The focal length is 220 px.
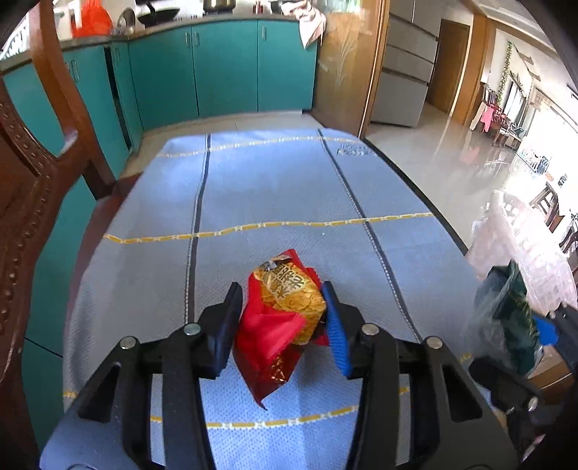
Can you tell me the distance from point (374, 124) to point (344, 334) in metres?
1.957

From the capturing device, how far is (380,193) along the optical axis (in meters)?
0.233

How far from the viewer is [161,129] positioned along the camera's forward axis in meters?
1.284

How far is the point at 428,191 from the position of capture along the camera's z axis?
104.0 cm

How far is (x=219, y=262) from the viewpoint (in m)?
0.171

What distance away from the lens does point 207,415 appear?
3.82 inches

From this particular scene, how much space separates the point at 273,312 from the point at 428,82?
7.267 ft

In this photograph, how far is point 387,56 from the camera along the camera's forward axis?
1.081 meters

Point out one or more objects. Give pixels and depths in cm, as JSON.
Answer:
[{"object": "blue cloth-covered table", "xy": [275, 195], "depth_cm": 22.4}]

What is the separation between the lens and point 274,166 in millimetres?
258

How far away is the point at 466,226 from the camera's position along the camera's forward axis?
87.5 cm

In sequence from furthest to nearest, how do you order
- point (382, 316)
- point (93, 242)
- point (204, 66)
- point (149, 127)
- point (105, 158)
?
1. point (149, 127)
2. point (204, 66)
3. point (105, 158)
4. point (93, 242)
5. point (382, 316)

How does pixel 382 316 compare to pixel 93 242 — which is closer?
pixel 382 316

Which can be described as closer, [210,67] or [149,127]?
[210,67]

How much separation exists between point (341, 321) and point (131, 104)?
1.502 m

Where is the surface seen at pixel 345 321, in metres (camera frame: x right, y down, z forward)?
(0.026, 0.035, 0.081)

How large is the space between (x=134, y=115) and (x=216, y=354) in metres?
1.506

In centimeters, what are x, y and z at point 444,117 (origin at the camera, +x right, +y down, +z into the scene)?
(269.0, -188.6, 251.6)
